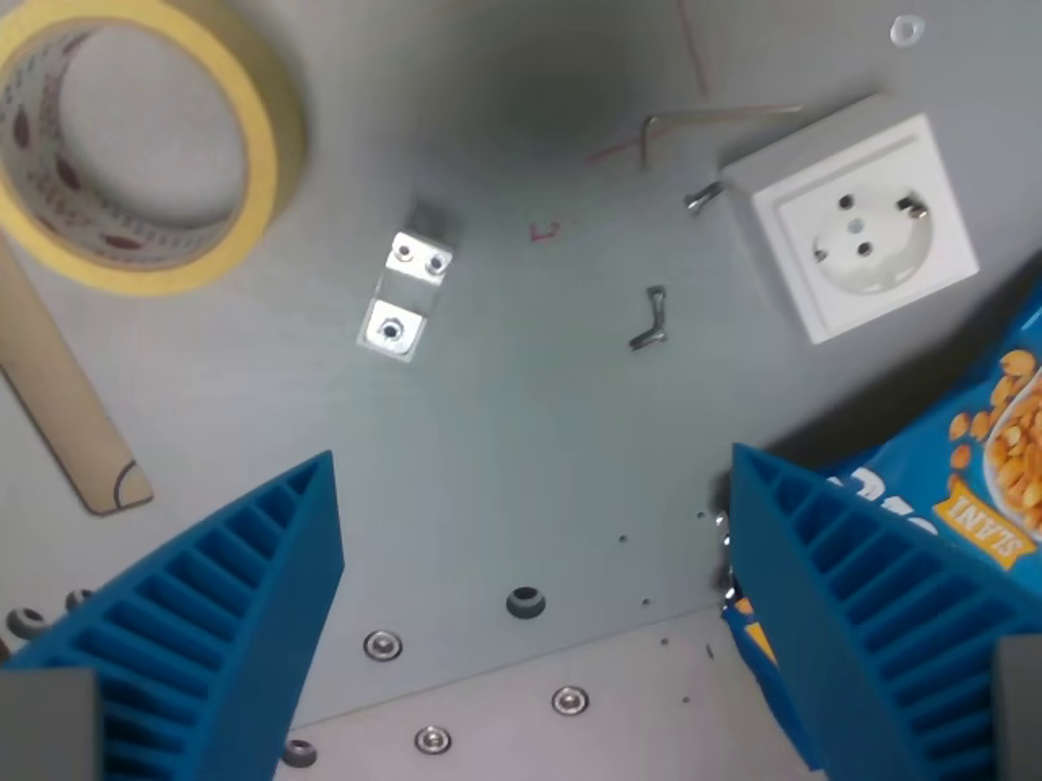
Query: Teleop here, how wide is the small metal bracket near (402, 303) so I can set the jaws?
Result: roughly 2.2cm
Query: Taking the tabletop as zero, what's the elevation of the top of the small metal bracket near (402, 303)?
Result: roughly 2.9cm
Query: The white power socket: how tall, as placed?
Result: roughly 5.1cm
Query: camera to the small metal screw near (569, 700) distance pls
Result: roughly 48.3cm
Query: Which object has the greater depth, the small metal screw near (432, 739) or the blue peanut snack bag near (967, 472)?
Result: the small metal screw
